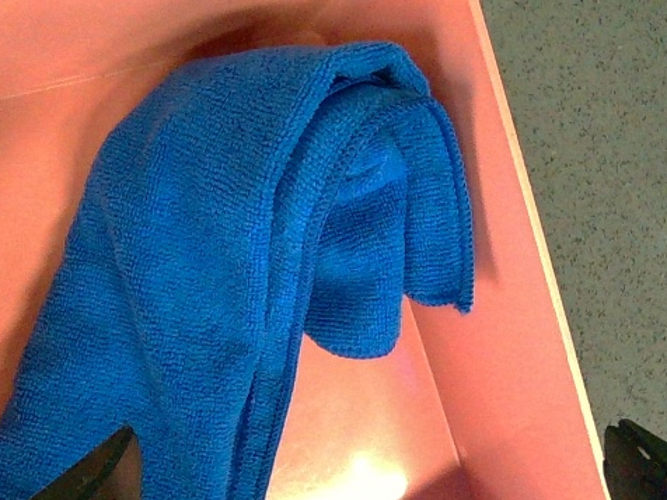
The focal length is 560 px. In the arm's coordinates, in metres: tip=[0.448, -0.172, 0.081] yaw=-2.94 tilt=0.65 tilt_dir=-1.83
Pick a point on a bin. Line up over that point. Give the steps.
Bin: pixel (524, 392)
Going straight down, the gripper lands at: (237, 387)
Gap right in the image ≈ 0.117 m
Gap up in the image ≈ -0.002 m
Image right, in the arm's axes = (cos(yaw), sin(yaw)) = (cos(-2.94), sin(-2.94)) = (-0.980, -0.200)
Image up, in the arm's axes = (-sin(yaw), cos(yaw)) = (0.200, -0.980)
Move = gap right * image right + gap up * image up = 0.117 * (-0.980, -0.200) + (-0.002) * (0.200, -0.980) = (-0.115, -0.021) m
New position = tip + move = (0.448, -0.172) + (-0.115, -0.021) = (0.333, -0.193) m
Distance to move = sqrt((-0.115)^2 + (-0.021)^2) = 0.117 m
Lined up already (within 0.02 m)? 0.117 >= 0.02, so no
